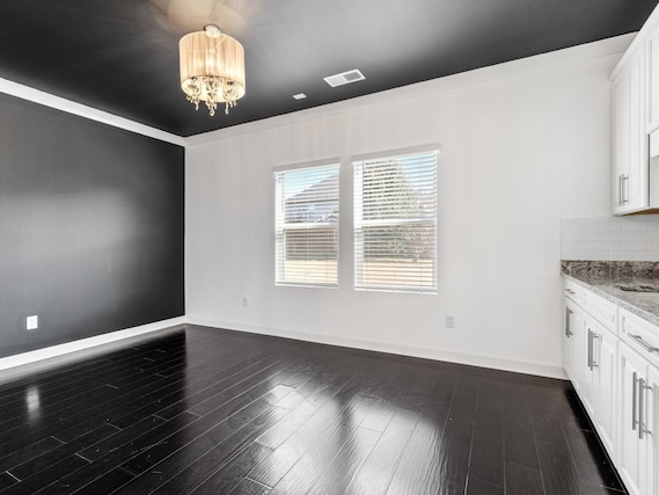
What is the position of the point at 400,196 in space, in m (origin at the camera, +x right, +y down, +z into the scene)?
(0.77, -0.56, 3.75)

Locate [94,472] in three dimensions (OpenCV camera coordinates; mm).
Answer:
(-1248, 1191, 1777)

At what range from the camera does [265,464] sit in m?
1.86

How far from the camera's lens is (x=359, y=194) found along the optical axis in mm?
3988

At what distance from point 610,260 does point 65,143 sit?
219 inches

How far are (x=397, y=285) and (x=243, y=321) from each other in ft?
7.50

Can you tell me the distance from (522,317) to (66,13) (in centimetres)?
437

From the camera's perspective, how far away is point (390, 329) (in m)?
3.75

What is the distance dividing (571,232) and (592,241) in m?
0.16

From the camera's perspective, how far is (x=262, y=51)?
114 inches

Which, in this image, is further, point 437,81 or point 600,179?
point 437,81

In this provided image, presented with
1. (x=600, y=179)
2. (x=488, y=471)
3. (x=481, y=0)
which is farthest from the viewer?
(x=600, y=179)

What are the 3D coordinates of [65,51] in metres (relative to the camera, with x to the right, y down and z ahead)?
(-2.26, -1.67, 2.85)

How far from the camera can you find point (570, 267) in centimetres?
299

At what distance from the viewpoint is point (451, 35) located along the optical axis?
2.74 meters

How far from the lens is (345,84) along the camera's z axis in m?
3.56

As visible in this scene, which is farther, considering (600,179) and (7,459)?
(600,179)

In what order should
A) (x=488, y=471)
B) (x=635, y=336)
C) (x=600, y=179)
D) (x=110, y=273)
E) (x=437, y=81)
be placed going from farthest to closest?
(x=110, y=273)
(x=437, y=81)
(x=600, y=179)
(x=488, y=471)
(x=635, y=336)

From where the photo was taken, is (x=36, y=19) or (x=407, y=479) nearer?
(x=407, y=479)

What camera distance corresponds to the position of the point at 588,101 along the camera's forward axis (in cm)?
293

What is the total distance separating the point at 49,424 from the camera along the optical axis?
2.25 m

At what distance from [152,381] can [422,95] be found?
3833mm

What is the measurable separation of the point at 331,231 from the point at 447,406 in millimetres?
2306
